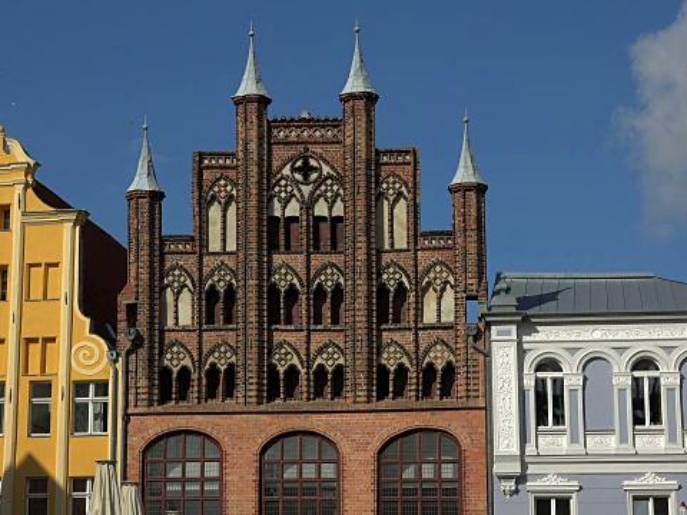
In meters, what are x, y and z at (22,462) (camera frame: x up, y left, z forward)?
(-6.05, 9.46, 47.80)

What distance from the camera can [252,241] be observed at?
48.3 m

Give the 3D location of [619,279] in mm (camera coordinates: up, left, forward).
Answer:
(-677, -8400, 49884)

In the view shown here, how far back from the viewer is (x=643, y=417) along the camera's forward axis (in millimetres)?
46166

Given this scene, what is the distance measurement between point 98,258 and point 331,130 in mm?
9217

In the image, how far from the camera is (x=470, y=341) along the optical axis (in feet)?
154

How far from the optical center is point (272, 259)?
48.7 metres

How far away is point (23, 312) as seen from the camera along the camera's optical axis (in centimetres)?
4896

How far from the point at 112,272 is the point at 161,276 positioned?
5953 mm

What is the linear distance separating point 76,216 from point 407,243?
33.0 feet

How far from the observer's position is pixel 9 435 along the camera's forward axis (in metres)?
48.0

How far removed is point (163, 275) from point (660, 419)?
15.1 m

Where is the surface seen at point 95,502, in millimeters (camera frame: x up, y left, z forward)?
(-6351, 6424, 42025)

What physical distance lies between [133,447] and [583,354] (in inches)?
523

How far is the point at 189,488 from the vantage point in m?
47.4

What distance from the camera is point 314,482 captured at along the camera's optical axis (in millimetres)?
47086

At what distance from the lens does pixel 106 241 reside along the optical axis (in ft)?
180

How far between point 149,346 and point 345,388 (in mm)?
5919
